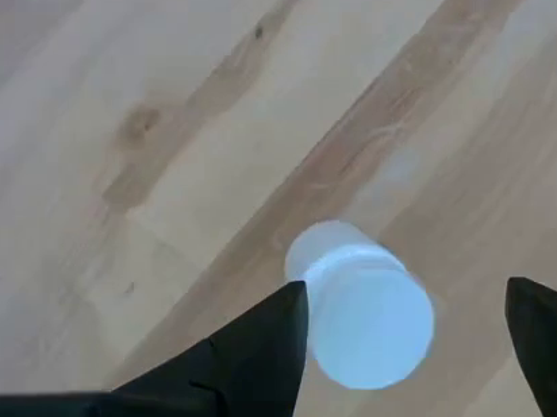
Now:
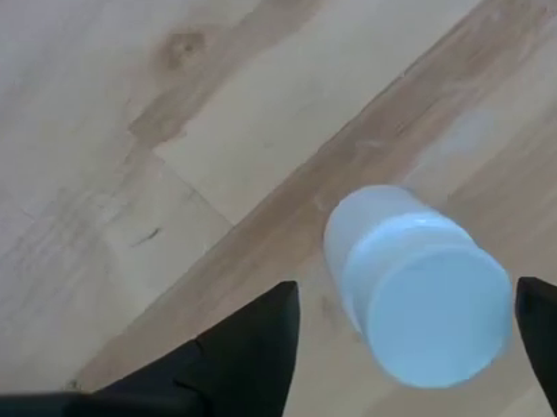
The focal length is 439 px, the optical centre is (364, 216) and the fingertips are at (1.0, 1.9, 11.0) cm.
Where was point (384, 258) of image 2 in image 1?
[323, 284]
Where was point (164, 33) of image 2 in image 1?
[126, 113]
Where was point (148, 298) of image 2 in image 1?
[131, 345]
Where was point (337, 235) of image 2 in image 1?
[293, 269]
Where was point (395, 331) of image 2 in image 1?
[336, 342]
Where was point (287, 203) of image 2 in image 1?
[247, 245]
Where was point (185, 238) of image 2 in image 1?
[160, 287]
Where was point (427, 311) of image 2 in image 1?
[360, 322]
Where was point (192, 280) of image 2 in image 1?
[170, 323]
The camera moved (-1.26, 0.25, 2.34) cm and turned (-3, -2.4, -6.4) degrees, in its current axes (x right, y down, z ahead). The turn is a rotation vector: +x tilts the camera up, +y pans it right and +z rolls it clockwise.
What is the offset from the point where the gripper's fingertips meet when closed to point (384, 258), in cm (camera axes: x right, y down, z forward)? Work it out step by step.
Match in image 1: (323, 284)
Lens distortion: small
Corrected for the turn = (323, 284) rotated by (3, 2.4, 6.4) degrees = (336, 257)
Disparity in x = 336 - 384 = -48 px
Pixels from centre = 336 - 364 = -28 px
Depth = (focal length * move right - pixels from centre * move ahead) / disparity = (439 * (-1.26) - (-28) * 2.34) / (-48) = (-553.14 - (-65.52)) / (-48) = -487.62 / (-48) = 10.2 cm
Right of the camera = (x - centre x) * depth / focal length = (384 - 364) * 10.2 / 439 = 0.5 cm
Down from the camera = (y - centre y) * depth / focal length = (258 - 216) * 10.2 / 439 = 1.0 cm
From the fingertips = (right, down, depth) - fingertips = (0.5, 1.0, 10.2) - (1.0, 1.9, 11.0) = (-0.5, -0.9, -0.8) cm
Would the fingertips close on that exact spot? maybe
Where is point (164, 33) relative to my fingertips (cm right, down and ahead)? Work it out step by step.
Match in image 1: (126, 113)
Lens distortion: small
Corrected for the turn = (126, 113) rotated by (3, 2.4, 6.4) degrees = (160, 66)
Disparity in y = 66 - 33 = 33 px
Pixels from centre = 66 - 216 = -150 px
Depth = (focal length * move down - pixels from centre * move ahead) / disparity = (439 * 0.25 - (-150) * 2.34) / 33 = (109.75 - (-351)) / 33 = 460.75 / 33 = 14.0 cm
Right of the camera = (x - centre x) * depth / focal length = (164 - 364) * 14.0 / 439 = -6.4 cm
Down from the camera = (y - centre y) * depth / focal length = (33 - 216) * 14.0 / 439 = -5.8 cm
From the fingertips = (right, down, depth) - fingertips = (-6.4, -5.8, 14.0) - (1.0, 1.9, 11.0) = (-7.4, -7.7, 3.0) cm
Would the fingertips close on that exact spot? no
